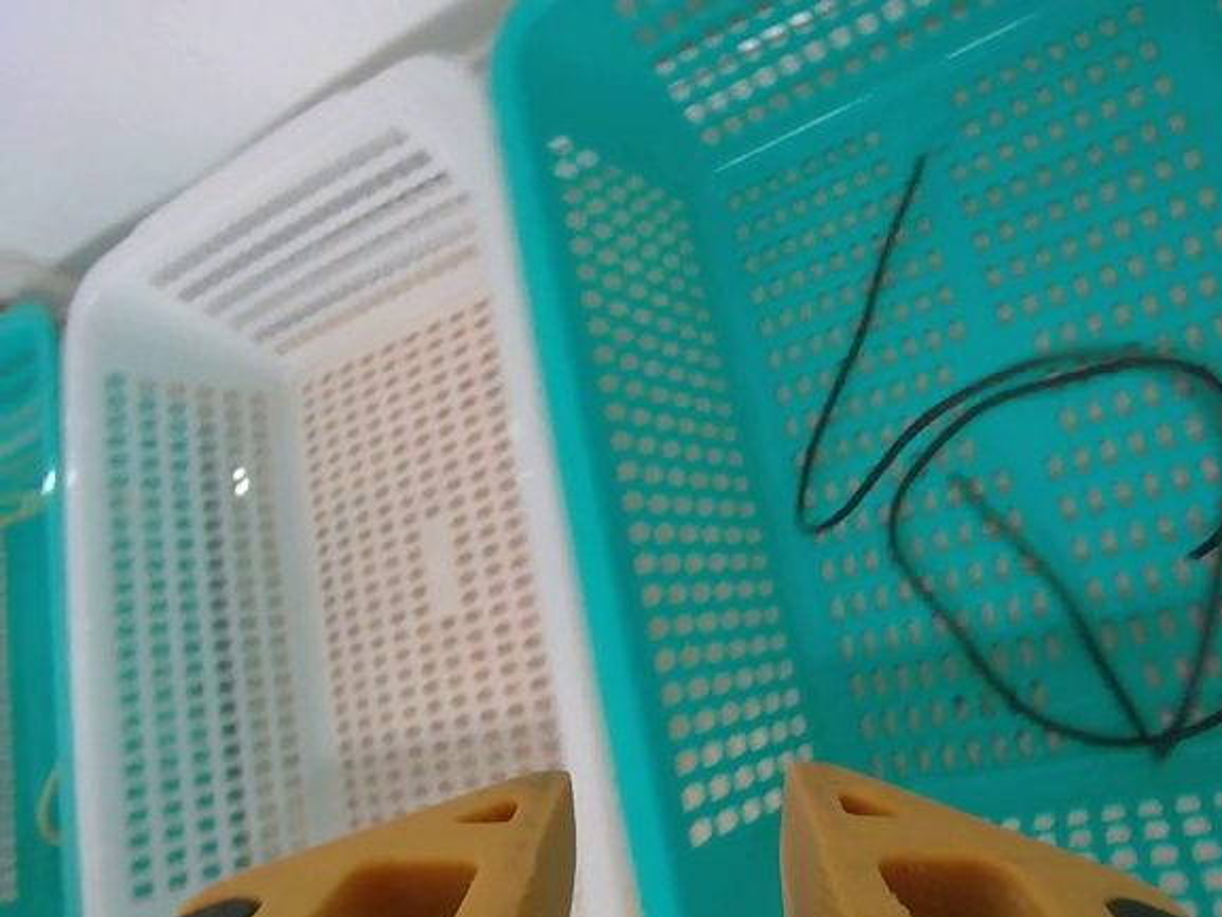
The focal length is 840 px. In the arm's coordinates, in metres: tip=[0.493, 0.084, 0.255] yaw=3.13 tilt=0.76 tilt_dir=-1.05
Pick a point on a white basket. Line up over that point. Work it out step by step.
White basket: pixel (327, 625)
Going straight down, the gripper lands at: (962, 693)
Error right in the picture ≈ -0.321 m
Error up in the picture ≈ 0.026 m
Picture right, in the arm's axes = (cos(yaw), sin(yaw)) = (cos(3.13), sin(3.13)) = (-1.000, 0.012)
Picture up, in the arm's axes = (-sin(yaw), cos(yaw)) = (-0.012, -1.000)
Move = error right · picture right + error up · picture up = -0.321 · (-1.000, 0.012) + 0.026 · (-0.012, -1.000) = (0.321, -0.030) m
Goal = tip + move = (0.493, 0.084) + (0.321, -0.030) = (0.814, 0.054) m
Length of the move = √(0.321² + (-0.030)²) = 0.322 m
Lined up already (within 0.02 m)? 0.322 ≥ 0.02, so no
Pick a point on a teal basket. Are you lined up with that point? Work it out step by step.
Teal basket: pixel (712, 153)
Going straight down, the gripper lands at: (962, 693)
Error right in the picture ≈ -0.089 m
Error up in the picture ≈ 0.227 m
Picture right, in the arm's axes = (cos(yaw), sin(yaw)) = (cos(3.13), sin(3.13)) = (-1.000, 0.012)
Picture up, in the arm's axes = (-sin(yaw), cos(yaw)) = (-0.012, -1.000)
Move = error right · picture right + error up · picture up = -0.089 · (-1.000, 0.012) + 0.227 · (-0.012, -1.000) = (0.086, -0.228) m
Goal = tip + move = (0.493, 0.084) + (0.086, -0.228) = (0.579, -0.144) m
Length of the move = √(0.086² + (-0.228)²) = 0.244 m
Lined up (within 0.02 m)? 0.244 ≥ 0.02, so no
